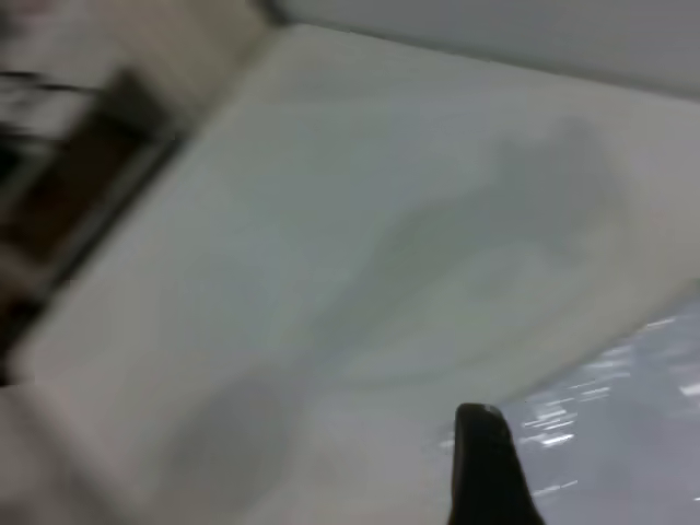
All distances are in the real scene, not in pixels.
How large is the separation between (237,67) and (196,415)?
0.476m

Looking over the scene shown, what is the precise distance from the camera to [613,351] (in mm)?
463

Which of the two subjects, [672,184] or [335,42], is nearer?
[672,184]

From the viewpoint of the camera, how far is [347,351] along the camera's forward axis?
0.577 metres

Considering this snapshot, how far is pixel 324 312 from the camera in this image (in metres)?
0.609

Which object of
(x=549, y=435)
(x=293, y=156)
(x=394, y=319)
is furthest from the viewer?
(x=293, y=156)

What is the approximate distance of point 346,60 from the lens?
2.555ft

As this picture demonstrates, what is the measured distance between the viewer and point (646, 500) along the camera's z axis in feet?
1.357

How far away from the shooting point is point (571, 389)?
0.465 metres

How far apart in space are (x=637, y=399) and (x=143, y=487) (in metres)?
0.425

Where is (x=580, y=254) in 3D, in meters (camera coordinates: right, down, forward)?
(0.180, -0.011, 0.509)

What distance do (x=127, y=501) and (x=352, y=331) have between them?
10.18 inches

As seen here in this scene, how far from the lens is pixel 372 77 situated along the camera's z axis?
74.0 centimetres

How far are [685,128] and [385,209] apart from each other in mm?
257

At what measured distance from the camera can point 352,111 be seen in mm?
729

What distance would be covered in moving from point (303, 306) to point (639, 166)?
0.309 metres

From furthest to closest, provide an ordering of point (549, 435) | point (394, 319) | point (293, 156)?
point (293, 156) → point (394, 319) → point (549, 435)

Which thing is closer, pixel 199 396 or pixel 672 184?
pixel 672 184

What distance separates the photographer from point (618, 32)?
499 millimetres

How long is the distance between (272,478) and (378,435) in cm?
10.0

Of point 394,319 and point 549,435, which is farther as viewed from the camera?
point 394,319

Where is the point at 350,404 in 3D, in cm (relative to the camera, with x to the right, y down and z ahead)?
(0.5, 11.2, 54.8)

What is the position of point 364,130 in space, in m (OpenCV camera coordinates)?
(0.022, -0.145, 0.703)
